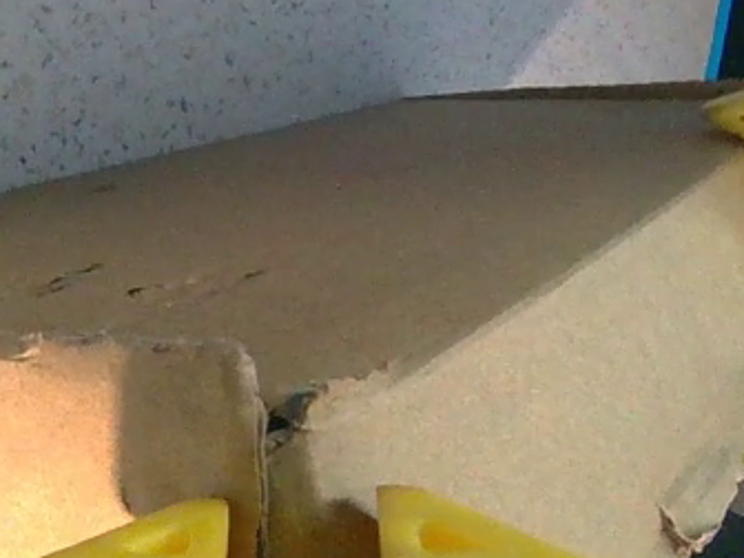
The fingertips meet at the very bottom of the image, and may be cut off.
[INFO] tool tip to the box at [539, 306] along axis: 4cm
[INFO] left-right and up-down from the tool axis to the box: 3cm to the right / 0cm up
